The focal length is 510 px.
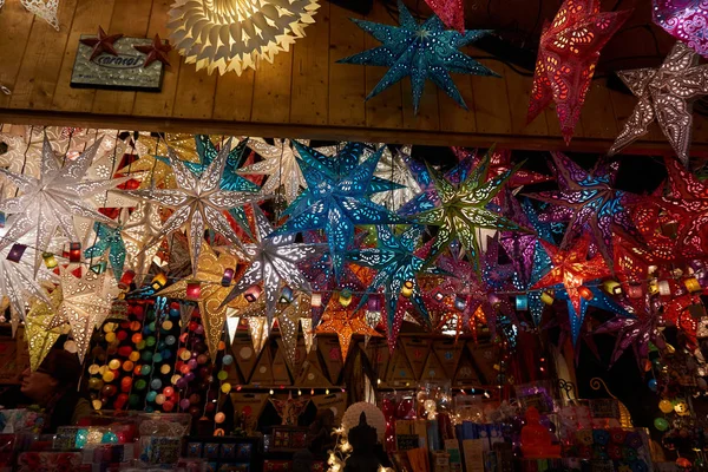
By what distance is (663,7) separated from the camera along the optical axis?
205 cm

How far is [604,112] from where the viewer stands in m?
3.45

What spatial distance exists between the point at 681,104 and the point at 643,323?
4.02m

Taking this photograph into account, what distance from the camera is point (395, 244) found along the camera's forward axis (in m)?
3.95

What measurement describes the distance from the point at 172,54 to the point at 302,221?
143 centimetres

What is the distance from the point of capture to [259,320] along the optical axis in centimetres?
506

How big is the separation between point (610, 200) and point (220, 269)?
317 centimetres

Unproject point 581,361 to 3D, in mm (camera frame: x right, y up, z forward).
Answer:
(3759, -2080, 8383)

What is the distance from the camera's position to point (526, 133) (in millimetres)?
3291

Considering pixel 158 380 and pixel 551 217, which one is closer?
pixel 551 217

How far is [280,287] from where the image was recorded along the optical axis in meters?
3.76

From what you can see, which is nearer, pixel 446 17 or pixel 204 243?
pixel 446 17

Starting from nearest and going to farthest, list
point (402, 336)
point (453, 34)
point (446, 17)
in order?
point (446, 17) → point (453, 34) → point (402, 336)

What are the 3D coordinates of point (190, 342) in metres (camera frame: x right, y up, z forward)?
(-2.63, -1.72, 8.15)

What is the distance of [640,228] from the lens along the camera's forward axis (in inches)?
166

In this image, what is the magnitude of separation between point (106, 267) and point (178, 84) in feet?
6.32

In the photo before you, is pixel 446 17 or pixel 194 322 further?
pixel 194 322

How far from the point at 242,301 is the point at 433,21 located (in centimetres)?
302

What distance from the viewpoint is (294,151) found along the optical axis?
3877 mm

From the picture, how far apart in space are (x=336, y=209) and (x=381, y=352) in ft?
19.6

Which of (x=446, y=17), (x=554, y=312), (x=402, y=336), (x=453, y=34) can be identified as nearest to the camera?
(x=446, y=17)

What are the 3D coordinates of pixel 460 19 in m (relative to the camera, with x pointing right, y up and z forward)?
(0.48, 0.98, 2.29)

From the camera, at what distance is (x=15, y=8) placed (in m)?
3.30
